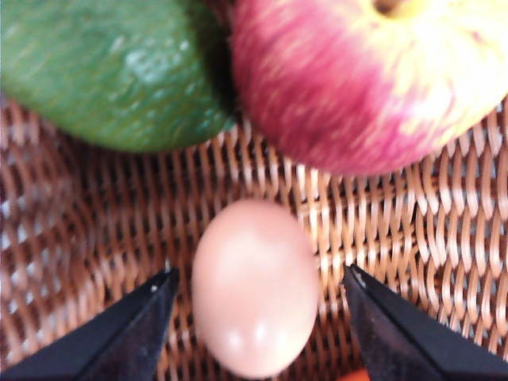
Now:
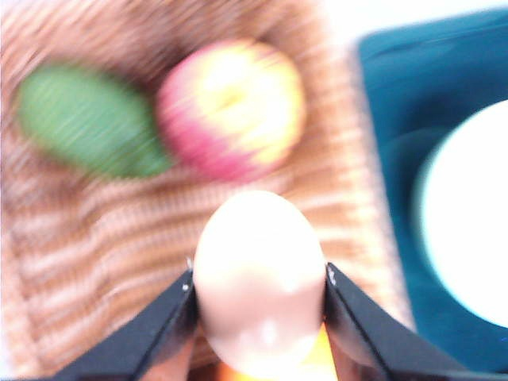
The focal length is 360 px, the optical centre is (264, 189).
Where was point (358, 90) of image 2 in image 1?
out of view
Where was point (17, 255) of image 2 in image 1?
out of view
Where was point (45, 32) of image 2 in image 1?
out of view
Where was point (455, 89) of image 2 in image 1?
out of view
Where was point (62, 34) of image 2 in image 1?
out of view
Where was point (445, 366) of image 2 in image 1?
on the gripper
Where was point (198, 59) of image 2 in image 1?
out of view
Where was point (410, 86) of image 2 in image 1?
out of view
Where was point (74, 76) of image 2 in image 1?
out of view
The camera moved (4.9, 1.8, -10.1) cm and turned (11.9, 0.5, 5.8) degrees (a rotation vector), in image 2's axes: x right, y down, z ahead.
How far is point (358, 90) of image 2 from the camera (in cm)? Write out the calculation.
Same point in image 1: out of view, so can't triangulate
Depth ~ 26.1 cm
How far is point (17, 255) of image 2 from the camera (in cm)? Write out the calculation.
Same point in image 1: out of view, so can't triangulate
Depth ~ 18.7 cm
